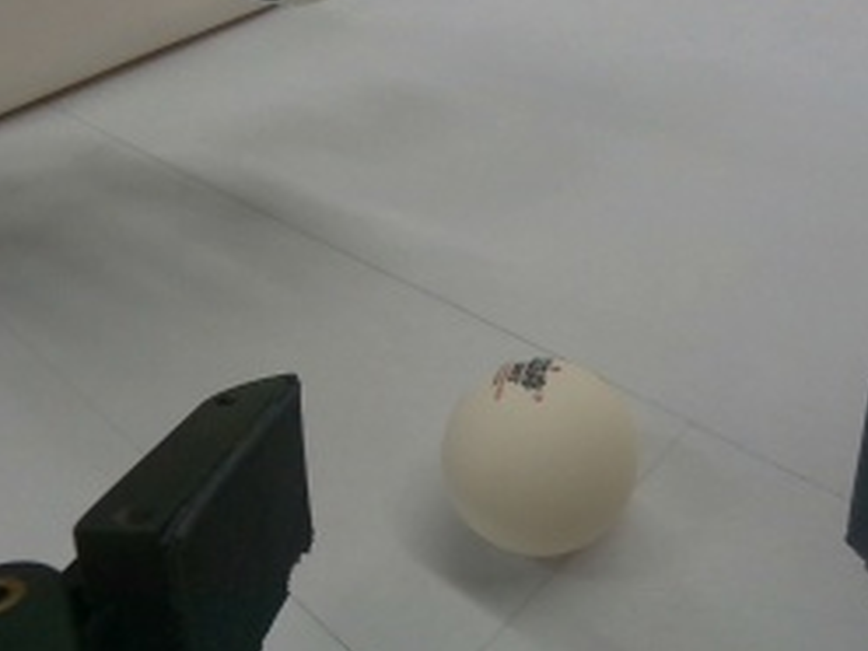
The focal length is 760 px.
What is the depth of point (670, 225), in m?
0.249
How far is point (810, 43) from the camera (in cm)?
33.9
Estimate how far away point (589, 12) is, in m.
0.396
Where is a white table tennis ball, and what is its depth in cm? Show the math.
Pixel: (540, 435)
Edge pixels: (539, 358), (539, 554)
Apparent size = 554 - 358 = 196 px
Real size: about 3.8 cm
Distance from the camera = focal length * real size / apparent size = 760 * 3.8 / 196 = 14.7 cm
